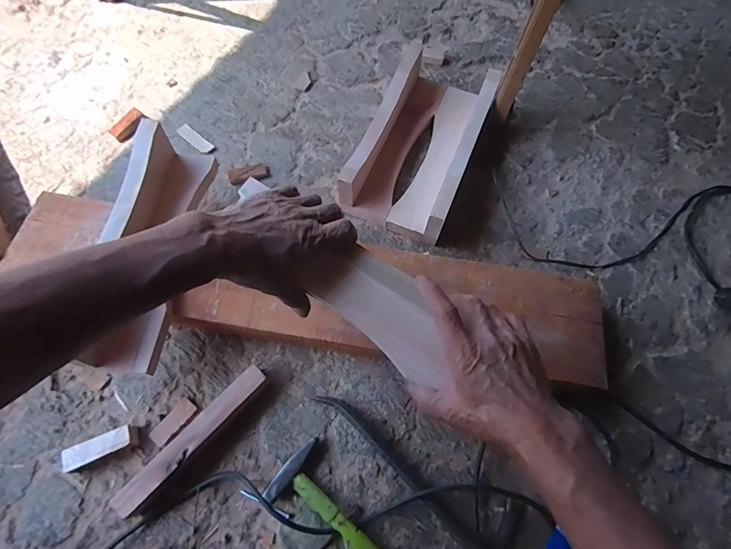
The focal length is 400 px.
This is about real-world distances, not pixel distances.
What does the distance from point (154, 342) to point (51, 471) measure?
227 millimetres

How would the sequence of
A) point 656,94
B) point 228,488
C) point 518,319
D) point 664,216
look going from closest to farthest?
point 518,319 → point 228,488 → point 664,216 → point 656,94

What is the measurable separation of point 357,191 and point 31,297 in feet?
1.616

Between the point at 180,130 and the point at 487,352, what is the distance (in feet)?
2.208

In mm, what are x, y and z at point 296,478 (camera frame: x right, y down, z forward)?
(-87, 255, 506)

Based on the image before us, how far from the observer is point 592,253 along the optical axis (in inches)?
26.24

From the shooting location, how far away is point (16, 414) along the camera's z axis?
0.546 meters

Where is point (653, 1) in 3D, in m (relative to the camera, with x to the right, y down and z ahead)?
(0.654, -0.619, 0.918)

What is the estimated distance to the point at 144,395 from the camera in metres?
0.562

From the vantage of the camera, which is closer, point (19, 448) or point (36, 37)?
point (19, 448)

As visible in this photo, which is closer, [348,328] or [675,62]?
[348,328]

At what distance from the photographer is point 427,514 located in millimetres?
506

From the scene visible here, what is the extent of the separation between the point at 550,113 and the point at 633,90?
195 mm

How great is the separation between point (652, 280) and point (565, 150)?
0.274 metres

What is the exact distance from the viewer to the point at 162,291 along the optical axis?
12.18 inches

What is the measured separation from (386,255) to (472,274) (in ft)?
0.412

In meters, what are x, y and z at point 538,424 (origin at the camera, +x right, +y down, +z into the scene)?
(0.135, 0.117, 0.315)

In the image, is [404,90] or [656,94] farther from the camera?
[656,94]

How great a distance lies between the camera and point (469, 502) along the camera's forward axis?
0.502 meters

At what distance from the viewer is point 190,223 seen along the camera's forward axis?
0.331m

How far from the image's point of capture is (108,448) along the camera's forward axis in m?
0.509

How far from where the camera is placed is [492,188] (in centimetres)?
70.2

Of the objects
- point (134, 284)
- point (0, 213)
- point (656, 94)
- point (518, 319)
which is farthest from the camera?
point (656, 94)
